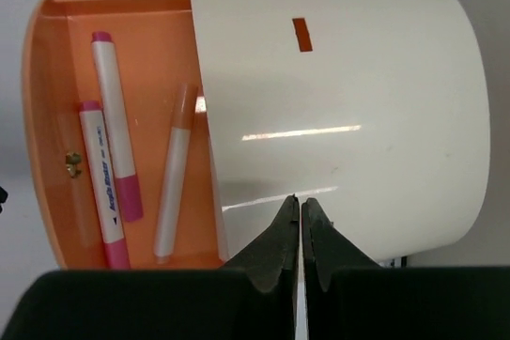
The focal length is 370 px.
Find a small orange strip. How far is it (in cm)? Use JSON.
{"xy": [303, 38], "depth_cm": 19.6}
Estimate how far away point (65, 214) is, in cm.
19.0
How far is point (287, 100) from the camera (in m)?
0.188
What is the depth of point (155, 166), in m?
0.243
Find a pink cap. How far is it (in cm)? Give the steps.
Pixel: (128, 185)
Endpoints: (125, 176), (134, 220)
Size in pixels = sqrt((134 - 125)**2 + (220 - 176)**2) = 45 px
Actual size ~ 2.9 cm
Depth = focal length * actual size / size in pixels = 370 * 2.9 / 45 = 23.8 cm
